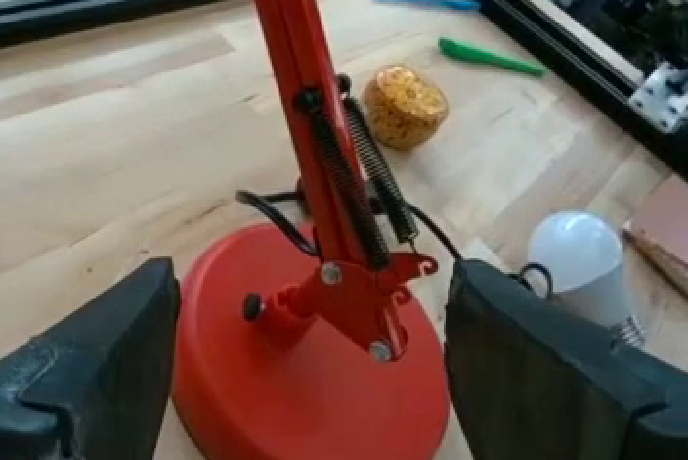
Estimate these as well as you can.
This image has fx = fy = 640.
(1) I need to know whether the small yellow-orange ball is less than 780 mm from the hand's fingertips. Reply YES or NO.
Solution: YES
